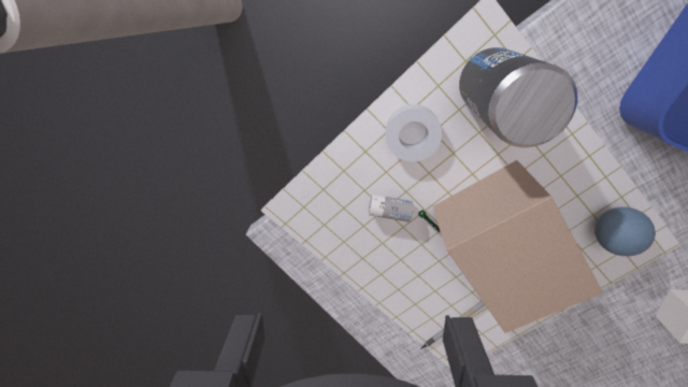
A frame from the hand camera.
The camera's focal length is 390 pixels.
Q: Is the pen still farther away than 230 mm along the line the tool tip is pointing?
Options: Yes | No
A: Yes
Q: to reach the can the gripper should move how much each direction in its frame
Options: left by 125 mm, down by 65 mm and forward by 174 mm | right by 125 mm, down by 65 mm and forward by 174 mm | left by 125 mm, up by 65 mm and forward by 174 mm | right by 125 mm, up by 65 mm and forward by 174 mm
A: right by 125 mm, up by 65 mm and forward by 174 mm
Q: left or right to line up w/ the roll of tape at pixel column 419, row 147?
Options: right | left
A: right
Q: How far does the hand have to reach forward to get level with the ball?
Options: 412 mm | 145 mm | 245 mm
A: 245 mm
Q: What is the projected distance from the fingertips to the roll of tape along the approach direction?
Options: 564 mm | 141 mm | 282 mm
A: 282 mm
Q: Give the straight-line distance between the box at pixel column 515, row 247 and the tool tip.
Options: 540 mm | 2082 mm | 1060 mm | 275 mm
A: 275 mm
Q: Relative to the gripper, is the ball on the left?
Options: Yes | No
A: No
